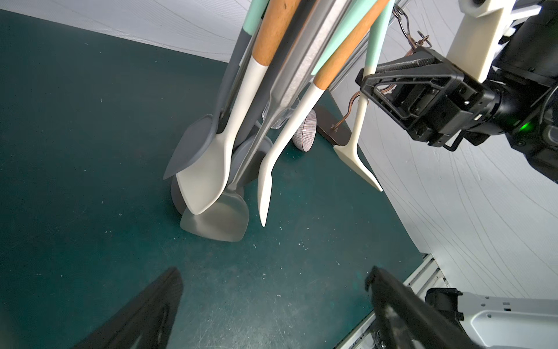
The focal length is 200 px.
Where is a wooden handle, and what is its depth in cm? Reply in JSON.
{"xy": [274, 27], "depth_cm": 12.2}
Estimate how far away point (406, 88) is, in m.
0.195
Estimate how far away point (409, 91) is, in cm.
19.5
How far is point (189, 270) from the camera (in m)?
0.309
